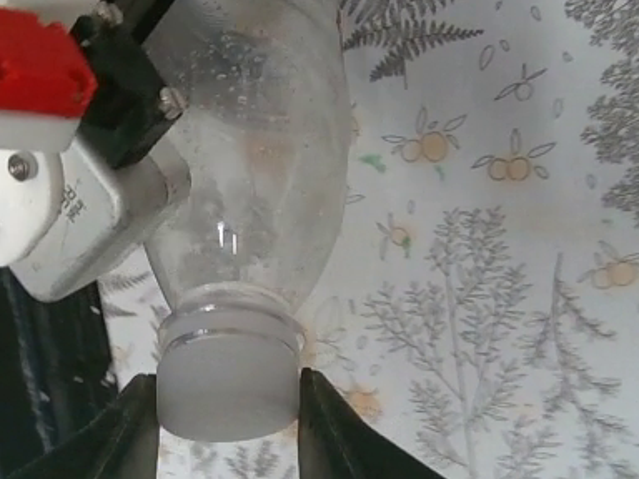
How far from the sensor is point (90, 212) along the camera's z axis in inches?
4.78

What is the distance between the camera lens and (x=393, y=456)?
94mm

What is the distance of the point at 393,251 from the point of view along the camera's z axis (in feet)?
1.038

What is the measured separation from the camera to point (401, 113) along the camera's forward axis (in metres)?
0.304

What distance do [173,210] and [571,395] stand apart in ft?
0.764

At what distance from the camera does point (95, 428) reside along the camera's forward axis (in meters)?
0.101

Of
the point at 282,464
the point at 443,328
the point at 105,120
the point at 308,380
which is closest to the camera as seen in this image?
the point at 105,120

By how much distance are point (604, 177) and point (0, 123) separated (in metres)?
0.251

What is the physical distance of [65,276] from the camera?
0.132m

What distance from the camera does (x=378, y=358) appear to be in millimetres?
329

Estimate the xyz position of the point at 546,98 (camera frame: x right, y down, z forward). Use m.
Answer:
(0.091, -0.056, 0.285)

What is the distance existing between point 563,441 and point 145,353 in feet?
0.739

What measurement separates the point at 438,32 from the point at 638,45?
0.075m

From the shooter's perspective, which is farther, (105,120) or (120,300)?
(120,300)

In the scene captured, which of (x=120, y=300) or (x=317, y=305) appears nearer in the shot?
(x=317, y=305)

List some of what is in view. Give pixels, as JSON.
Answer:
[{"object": "clear bottle", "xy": [262, 128]}]

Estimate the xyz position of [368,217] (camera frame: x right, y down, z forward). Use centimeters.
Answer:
(2.2, -1.0, 31.7)

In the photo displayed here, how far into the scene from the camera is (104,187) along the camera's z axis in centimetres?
11.8
